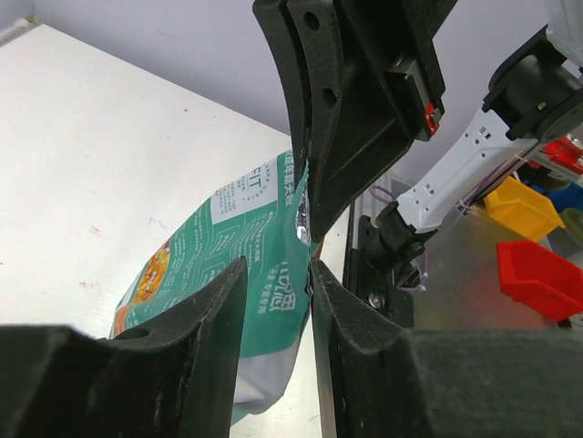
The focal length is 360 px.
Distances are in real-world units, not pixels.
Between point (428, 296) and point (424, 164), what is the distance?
33.7 cm

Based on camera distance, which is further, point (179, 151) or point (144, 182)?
point (179, 151)

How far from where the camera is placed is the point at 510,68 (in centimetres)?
38.8

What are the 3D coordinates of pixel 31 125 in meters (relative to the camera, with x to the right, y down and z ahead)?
(-0.416, -0.155, 0.558)

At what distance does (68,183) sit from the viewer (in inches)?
20.62

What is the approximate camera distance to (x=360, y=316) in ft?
0.29

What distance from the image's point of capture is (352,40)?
14.8cm

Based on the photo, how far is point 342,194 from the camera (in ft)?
0.66

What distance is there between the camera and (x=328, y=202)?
19.6cm

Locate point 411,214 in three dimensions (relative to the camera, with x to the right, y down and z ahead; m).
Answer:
(0.178, -0.013, 0.540)

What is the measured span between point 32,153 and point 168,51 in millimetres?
357

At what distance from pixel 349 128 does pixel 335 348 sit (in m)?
0.13

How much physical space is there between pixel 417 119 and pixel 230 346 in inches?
5.64

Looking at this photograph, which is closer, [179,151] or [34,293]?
[34,293]

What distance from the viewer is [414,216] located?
0.53m

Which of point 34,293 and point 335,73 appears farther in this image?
point 34,293

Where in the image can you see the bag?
(264, 274)

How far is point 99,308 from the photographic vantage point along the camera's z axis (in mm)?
441
